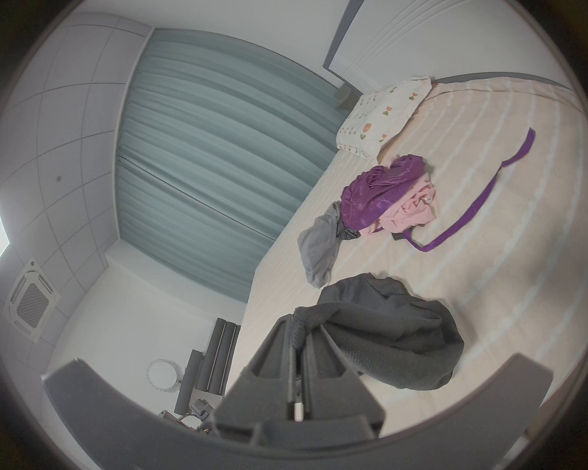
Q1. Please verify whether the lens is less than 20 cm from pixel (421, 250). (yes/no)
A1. No

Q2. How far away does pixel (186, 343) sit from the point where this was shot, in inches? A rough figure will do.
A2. 79 in

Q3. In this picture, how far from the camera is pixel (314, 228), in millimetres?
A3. 564 mm

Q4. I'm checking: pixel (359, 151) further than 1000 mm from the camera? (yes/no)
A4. No

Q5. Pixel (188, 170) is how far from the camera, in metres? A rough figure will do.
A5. 1.47 m

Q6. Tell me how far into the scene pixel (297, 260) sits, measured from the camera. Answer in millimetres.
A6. 846 mm

